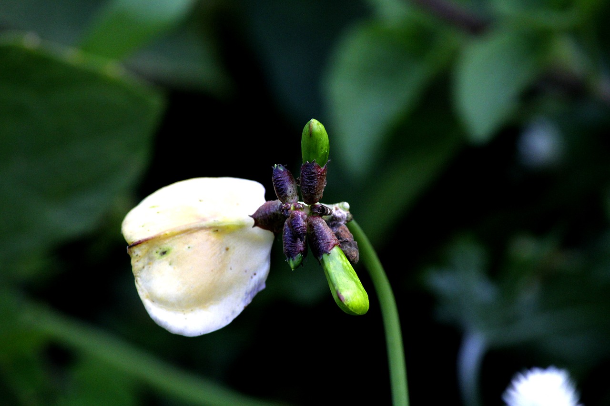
Q: The flower cluster at pixel (237, 242) is how far from the camera? No need to be exact.
A: From the lens, the flower cluster at pixel (237, 242) is about 14 cm away.
Q: farther from camera: the curved green bud at pixel (344, 282) or the spot at pixel (257, 195)?
A: Between the curved green bud at pixel (344, 282) and the spot at pixel (257, 195), the one lying at greater depth is the spot at pixel (257, 195).
Q: Tell me how far into the scene the spot at pixel (269, 208) sits, measured from the camera. No need to be exact.
A: The spot at pixel (269, 208) is at a depth of 14 cm.
Q: Measure the straight-line distance from the spot at pixel (257, 195) to the curved green bud at pixel (344, 282). No need to be exact.
A: The curved green bud at pixel (344, 282) lies at a distance from the spot at pixel (257, 195) of about 3 cm.
Q: Tell me the distance from the camera to the spot at pixel (141, 266). No need to be exact.
A: The depth of the spot at pixel (141, 266) is 14 cm.
Q: What is the distance between the camera and the spot at pixel (206, 195)? No need to be exact.
A: In camera coordinates, the spot at pixel (206, 195) has a depth of 14 cm.
